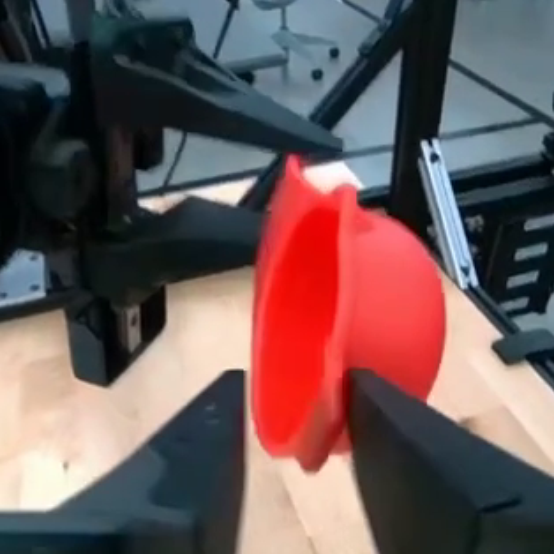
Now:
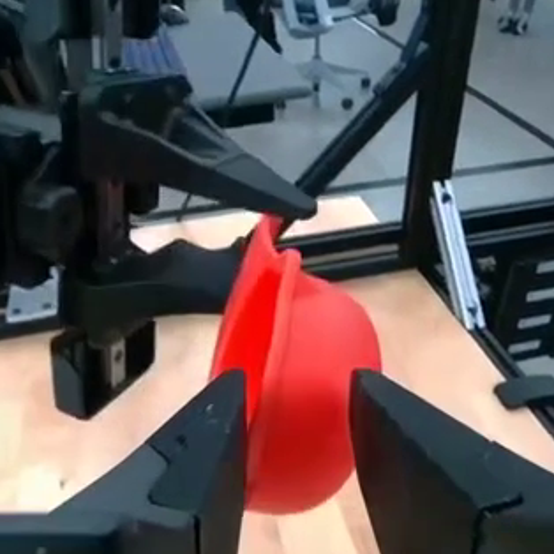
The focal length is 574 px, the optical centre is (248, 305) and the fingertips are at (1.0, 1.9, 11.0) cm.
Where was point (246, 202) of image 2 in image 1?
[266, 140]
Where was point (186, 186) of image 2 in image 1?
[203, 128]
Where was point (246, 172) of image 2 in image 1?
[262, 111]
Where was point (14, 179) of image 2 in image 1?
[20, 137]
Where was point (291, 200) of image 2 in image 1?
[314, 138]
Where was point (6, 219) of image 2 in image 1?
[13, 182]
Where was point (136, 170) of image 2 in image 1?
[152, 115]
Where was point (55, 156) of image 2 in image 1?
[63, 109]
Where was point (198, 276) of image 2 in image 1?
[215, 231]
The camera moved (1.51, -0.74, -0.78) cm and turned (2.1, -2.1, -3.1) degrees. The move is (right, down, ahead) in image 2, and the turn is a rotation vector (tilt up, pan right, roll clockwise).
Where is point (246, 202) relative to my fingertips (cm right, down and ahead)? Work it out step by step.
In image 1: (266, 140)
Lens distortion: small
Without the rotation = (266, 140) rotated by (-2.1, 2.1, 3.1) degrees = (295, 164)
Disparity in x = 295 - 246 = 49 px
Pixels from centre = 295 - 248 = 47 px
Depth = (focal length · move right - pixels from centre · move ahead) / disparity = (574 · 1.51 - 47 · (-0.78)) / 49 = (866.74 - (-36.66)) / 49 = 903.4 / 49 = 18.4 cm
Right of the camera = (x - centre x) · depth / focal length = (246 - 248) · 18.4 / 574 = -0.1 cm
Down from the camera = (y - centre y) · depth / focal length = (202 - 305) · 18.4 / 574 = -3.3 cm
From the fingertips = (right, down, depth) - fingertips = (-0.1, -3.3, 18.4) - (1.0, 1.9, 11.0) = (-1.1, -5.2, 7.4) cm
Between the fingers? no
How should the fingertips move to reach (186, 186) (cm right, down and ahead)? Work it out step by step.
In image 1: (203, 128)
Lens distortion: small
Without the rotation = (203, 128) rotated by (-2.1, 2.1, 3.1) degrees = (233, 150)
Disparity in x = 233 - 186 = 47 px
Pixels from centre = 233 - 248 = -15 px
Depth = (focal length · move right - pixels from centre · move ahead) / disparity = (574 · 1.51 - (-15) · (-0.78)) / 47 = (866.74 - 11.7) / 47 = 855.04 / 47 = 18.2 cm
Right of the camera = (x - centre x) · depth / focal length = (186 - 248) · 18.2 / 574 = -2.0 cm
Down from the camera = (y - centre y) · depth / focal length = (186 - 305) · 18.2 / 574 = -3.8 cm
From the fingertips = (right, down, depth) - fingertips = (-2.0, -3.8, 18.2) - (1.0, 1.9, 11.0) = (-3.0, -5.7, 7.2) cm
Between the fingers? no
